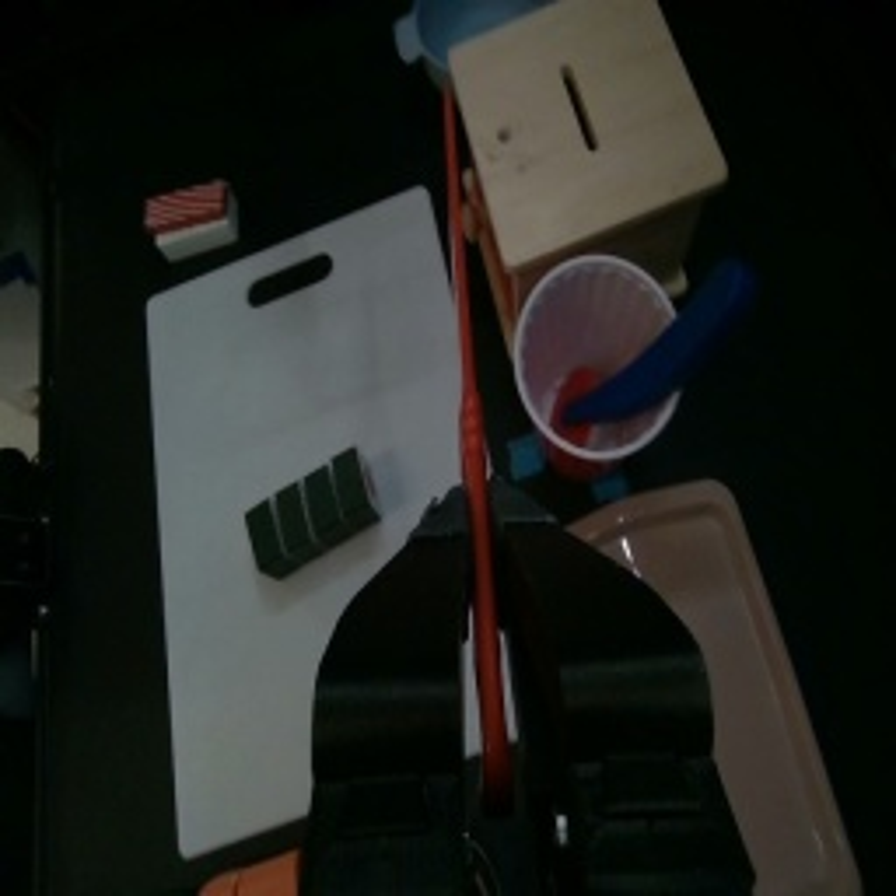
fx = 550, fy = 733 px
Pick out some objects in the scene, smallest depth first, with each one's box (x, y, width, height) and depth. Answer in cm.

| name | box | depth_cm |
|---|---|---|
| blue handled utensil | [564, 259, 192, 168] | 27.8 |
| clear plastic cup | [514, 256, 165, 224] | 37.3 |
| wooden box | [448, 0, 280, 343] | 38.1 |
| pink plastic tray | [570, 480, 291, 416] | 39.6 |
| white cutting board | [147, 189, 311, 669] | 47.5 |
| red and white block | [144, 178, 94, 81] | 49.9 |

